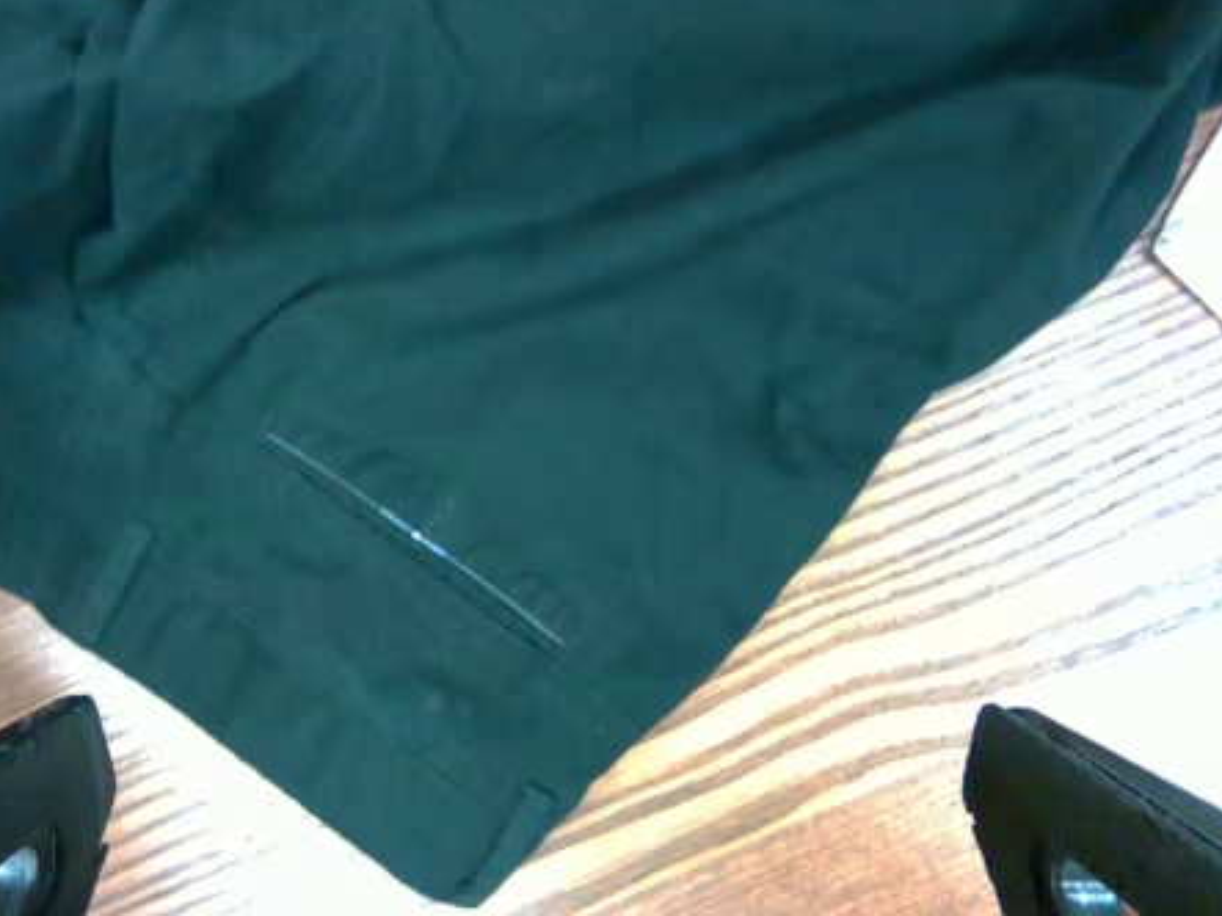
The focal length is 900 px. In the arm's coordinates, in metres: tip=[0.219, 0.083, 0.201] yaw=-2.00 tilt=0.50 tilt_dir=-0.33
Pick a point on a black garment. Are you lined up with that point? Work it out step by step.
Black garment: at (373, 282)
Going straight down, the gripper lands at: (595, 564)
Gap right in the picture ≈ -0.078 m
Gap up in the picture ≈ 0.098 m
Picture right, in the arm's axes = (cos(yaw), sin(yaw)) = (cos(-2.00), sin(-2.00)) = (-0.416, -0.909)
Picture up, in the arm's axes = (-sin(yaw), cos(yaw)) = (0.909, -0.416)
Move = gap right × picture right + gap up × picture up = -0.078 × (-0.416, -0.909) + 0.098 × (0.909, -0.416) = (0.122, 0.030) m
New position = tip + move = (0.219, 0.083) + (0.122, 0.030) = (0.341, 0.113) m
Distance to move = √(0.122² + 0.030²) = 0.126 m
Lined up (within 0.02 m)? 0.126 ≥ 0.02, so no
